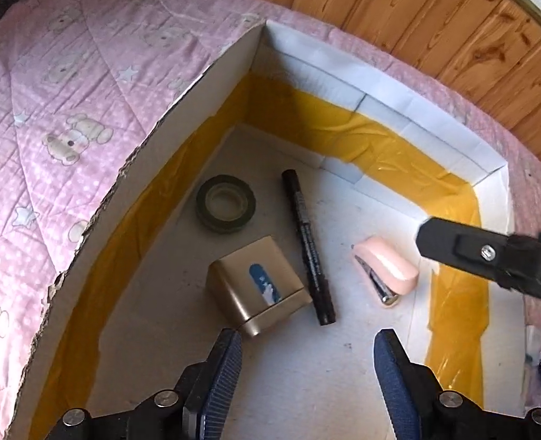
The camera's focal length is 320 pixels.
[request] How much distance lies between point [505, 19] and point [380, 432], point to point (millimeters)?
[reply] It comes to 564 mm.
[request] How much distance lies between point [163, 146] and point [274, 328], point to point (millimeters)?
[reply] It comes to 149 mm.
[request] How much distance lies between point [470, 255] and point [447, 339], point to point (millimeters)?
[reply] It comes to 137 mm.
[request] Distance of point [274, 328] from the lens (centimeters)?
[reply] Point [274, 328] sits about 22.8 cm away.
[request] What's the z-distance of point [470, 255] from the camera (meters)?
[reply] 0.105 m, roughly.
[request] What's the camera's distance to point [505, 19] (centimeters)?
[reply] Looks like 32.6 cm.
